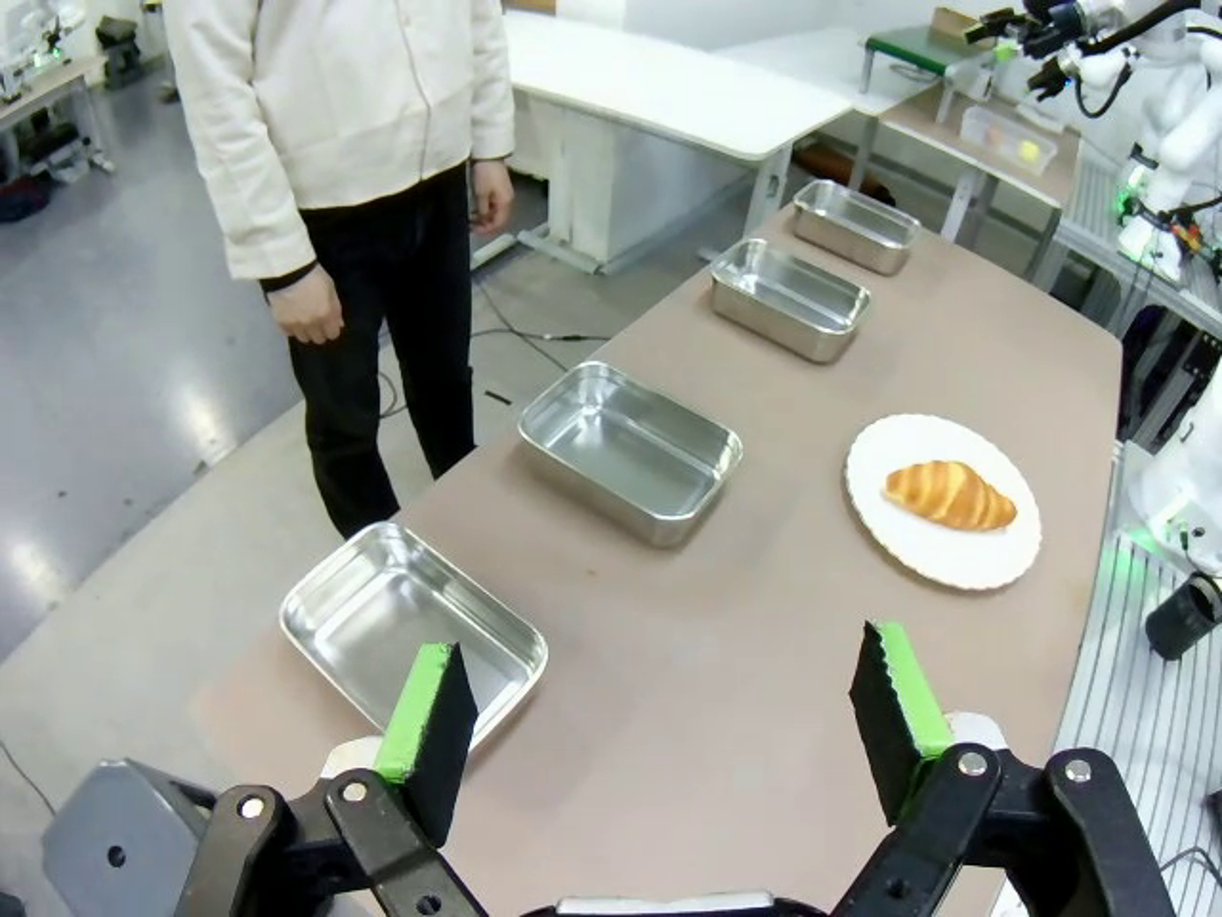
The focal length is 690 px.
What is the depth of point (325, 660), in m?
0.50
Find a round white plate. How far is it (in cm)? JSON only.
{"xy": [948, 554], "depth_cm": 60.6}
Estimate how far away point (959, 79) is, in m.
1.85
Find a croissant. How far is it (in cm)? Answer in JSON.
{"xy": [944, 491], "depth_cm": 61.7}
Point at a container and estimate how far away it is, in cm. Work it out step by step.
Position in the image: (638, 457)
Endpoints: (541, 395), (714, 502)
Size in the image = sqrt((714 - 541)^2 + (502 - 395)^2) = 203 px
True size: about 18.8 cm
Depth = focal length * true size / size in the image = 690 * 18.8 / 203 = 63.9 cm
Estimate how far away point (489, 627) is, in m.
0.52
